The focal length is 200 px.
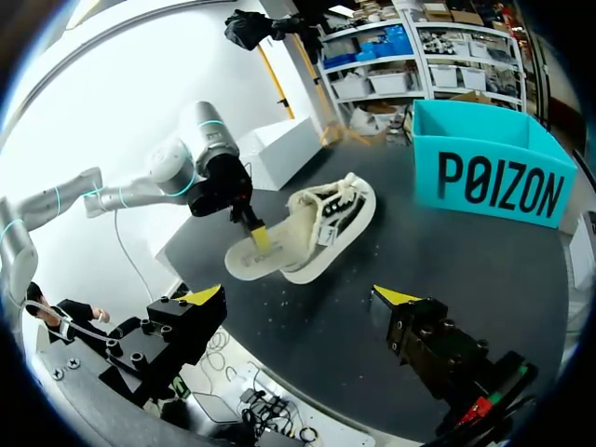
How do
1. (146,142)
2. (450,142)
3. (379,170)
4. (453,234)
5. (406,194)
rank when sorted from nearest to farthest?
(450,142)
(453,234)
(406,194)
(379,170)
(146,142)

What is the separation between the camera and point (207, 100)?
1.381 m

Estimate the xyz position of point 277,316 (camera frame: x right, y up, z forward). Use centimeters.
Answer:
(-3.5, -16.1, 30.6)

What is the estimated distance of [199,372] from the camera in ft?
3.012

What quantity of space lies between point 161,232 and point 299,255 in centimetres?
137.1

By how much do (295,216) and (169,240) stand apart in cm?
108.5

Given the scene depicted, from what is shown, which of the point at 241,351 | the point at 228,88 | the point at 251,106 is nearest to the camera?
the point at 241,351

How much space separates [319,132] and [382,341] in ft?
8.072

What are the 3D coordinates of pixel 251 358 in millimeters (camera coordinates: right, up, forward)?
(-276, -809, 926)

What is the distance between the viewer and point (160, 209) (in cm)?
132.6

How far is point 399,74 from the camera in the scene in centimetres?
134.9

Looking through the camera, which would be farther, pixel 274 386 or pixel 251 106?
pixel 251 106

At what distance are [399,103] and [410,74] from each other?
55.0cm

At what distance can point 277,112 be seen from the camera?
1.910 meters

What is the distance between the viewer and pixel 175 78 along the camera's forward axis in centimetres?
110.3

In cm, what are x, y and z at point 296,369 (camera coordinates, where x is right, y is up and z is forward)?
(-0.3, -21.5, 22.6)

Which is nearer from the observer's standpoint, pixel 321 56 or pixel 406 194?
pixel 406 194

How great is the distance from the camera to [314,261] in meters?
0.328

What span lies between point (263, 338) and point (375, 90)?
2.296m

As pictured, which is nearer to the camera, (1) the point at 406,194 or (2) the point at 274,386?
(1) the point at 406,194

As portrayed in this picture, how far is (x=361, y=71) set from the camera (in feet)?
5.343

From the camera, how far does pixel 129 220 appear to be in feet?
3.738

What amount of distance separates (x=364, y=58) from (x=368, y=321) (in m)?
2.303
